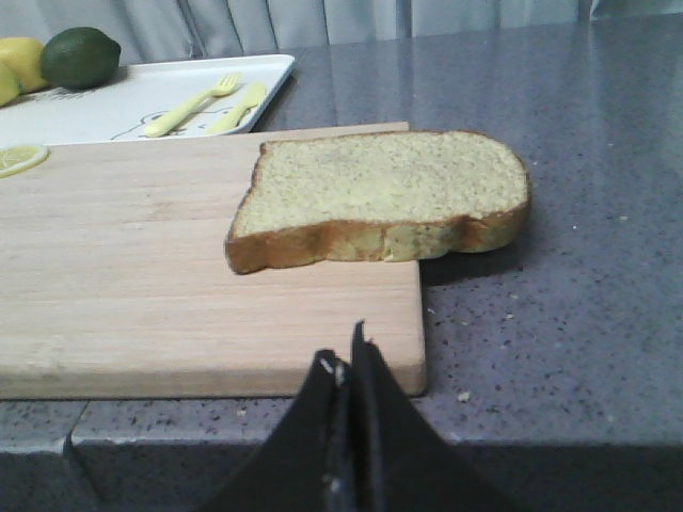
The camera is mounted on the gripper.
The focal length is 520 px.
Question: Of the spot at pixel (206, 272) and the spot at pixel (305, 395), is the latter farther from the camera? Reply YES or NO.
Answer: NO

Question: Of the spot at pixel (112, 381) and the bread @ (379, 194), is the latter farther from the camera? Reply YES or NO.
Answer: YES

Question: Of the spot at pixel (291, 259) and the spot at pixel (624, 123), is the latter farther from the camera? Reply YES or NO.
Answer: YES

Question: Of the spot at pixel (306, 452) and the spot at pixel (461, 158), is the latter farther from the camera? Reply YES or NO.
Answer: YES

Question: Say how far the bread @ (379, 194) is from the spot at pixel (624, 123). Roughly is fine. Reply in plain English.
Answer: The estimated distance from the spot at pixel (624, 123) to the bread @ (379, 194) is 238 millimeters.

Question: Say how far the spot at pixel (306, 452) is from the spot at pixel (112, 381). Roughly is fine. Reply in plain English.
Answer: Taking depth into account, the spot at pixel (306, 452) and the spot at pixel (112, 381) are 148 millimeters apart.

